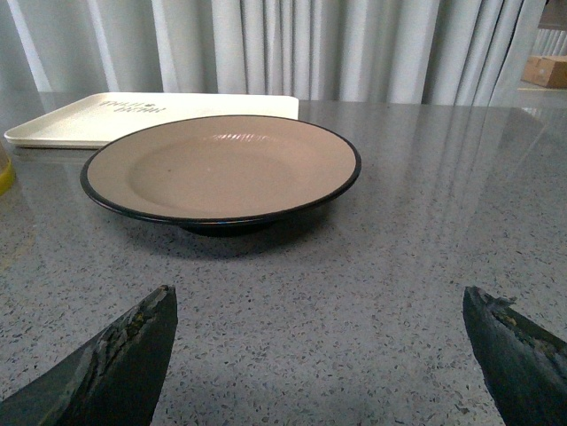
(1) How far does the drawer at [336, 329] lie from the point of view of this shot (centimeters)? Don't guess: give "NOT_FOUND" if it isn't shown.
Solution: NOT_FOUND
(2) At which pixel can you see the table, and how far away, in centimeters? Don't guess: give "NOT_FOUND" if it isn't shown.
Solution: [400, 293], 22.6 cm
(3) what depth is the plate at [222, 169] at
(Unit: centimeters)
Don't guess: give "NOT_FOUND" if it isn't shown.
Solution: 34.9 cm
